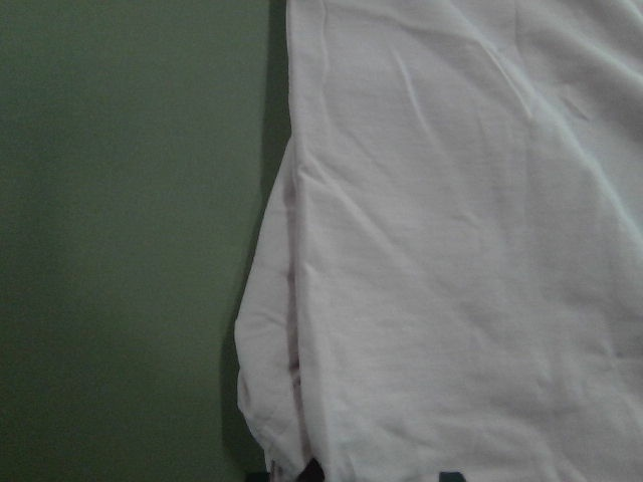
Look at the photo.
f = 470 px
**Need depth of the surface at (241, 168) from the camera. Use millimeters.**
Approx. 186 millimeters

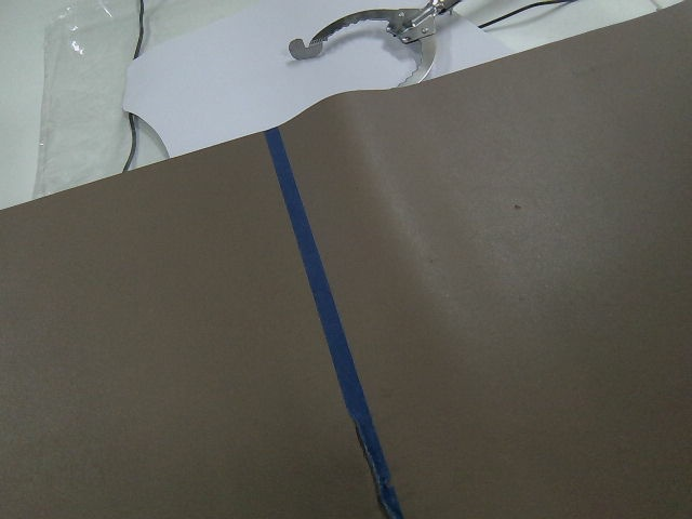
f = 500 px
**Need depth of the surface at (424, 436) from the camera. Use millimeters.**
Approx. 233 millimeters

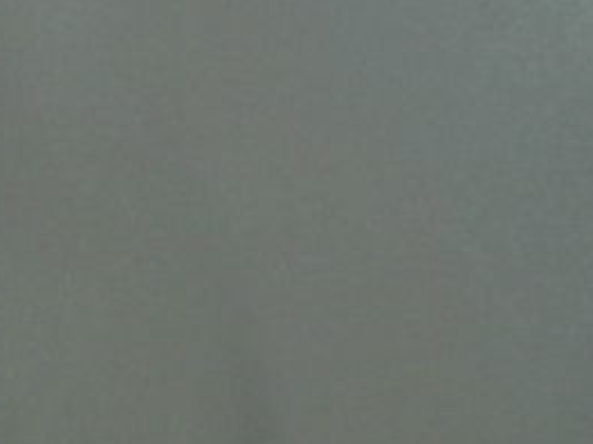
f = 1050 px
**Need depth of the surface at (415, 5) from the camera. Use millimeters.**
Approx. 272 millimeters

